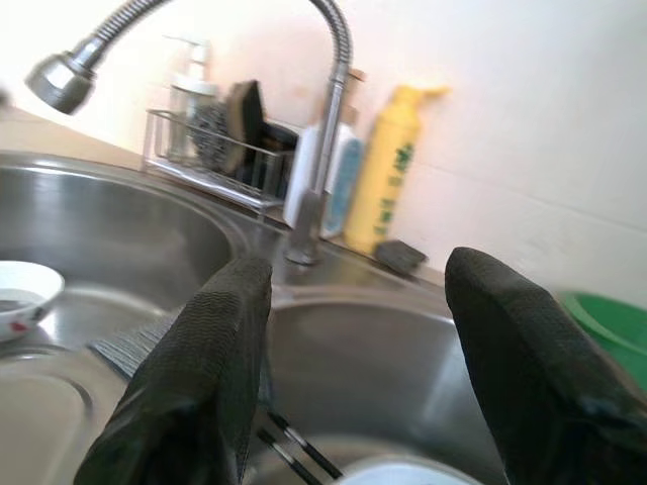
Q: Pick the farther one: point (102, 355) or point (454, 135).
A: Point (454, 135) is more distant.
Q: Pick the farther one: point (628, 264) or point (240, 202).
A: Point (240, 202) is more distant.
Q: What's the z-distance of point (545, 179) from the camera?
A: About 40.3 centimetres from the camera.
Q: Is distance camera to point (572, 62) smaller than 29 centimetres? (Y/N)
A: N.
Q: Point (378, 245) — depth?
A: Its depth is about 45.7 centimetres.
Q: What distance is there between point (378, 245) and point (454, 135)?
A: Looks like 14.1 centimetres.
